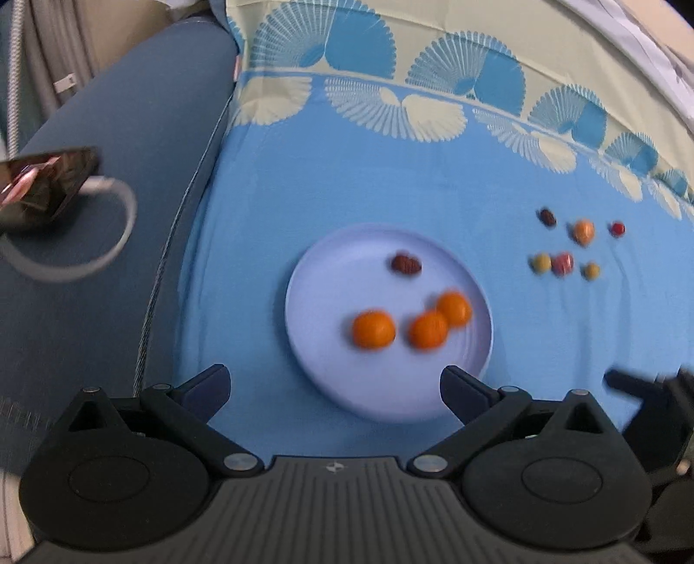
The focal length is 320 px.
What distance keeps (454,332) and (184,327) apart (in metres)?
0.26

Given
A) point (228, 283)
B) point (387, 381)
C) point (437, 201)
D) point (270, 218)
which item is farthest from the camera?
point (437, 201)

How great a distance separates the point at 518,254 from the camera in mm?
385

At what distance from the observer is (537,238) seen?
15.97 inches

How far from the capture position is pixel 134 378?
0.20m

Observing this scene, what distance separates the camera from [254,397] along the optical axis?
26.0 centimetres

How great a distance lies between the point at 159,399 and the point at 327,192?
0.36 m

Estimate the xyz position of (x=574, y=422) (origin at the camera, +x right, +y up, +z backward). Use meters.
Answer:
(0.073, -0.041, -0.073)

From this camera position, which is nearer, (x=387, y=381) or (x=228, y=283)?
(x=387, y=381)

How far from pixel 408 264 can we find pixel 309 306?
0.368 ft

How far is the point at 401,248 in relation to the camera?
1.142 ft

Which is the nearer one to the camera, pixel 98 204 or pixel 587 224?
pixel 98 204

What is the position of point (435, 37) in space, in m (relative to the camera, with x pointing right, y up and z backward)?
(0.184, 0.474, -0.450)

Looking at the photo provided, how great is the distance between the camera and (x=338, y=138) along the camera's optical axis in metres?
0.47

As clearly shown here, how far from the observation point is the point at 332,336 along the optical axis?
0.29 m

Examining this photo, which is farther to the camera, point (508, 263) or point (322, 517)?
point (508, 263)

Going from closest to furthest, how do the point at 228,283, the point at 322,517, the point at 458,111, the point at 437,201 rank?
the point at 322,517 → the point at 228,283 → the point at 437,201 → the point at 458,111

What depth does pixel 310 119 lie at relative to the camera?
1.598ft

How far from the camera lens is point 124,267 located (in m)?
0.20

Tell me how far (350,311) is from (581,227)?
0.40 meters

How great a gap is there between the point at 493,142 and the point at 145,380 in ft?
2.11

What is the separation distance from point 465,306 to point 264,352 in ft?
0.64

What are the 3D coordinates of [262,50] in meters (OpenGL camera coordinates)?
(-0.134, 0.421, -0.444)
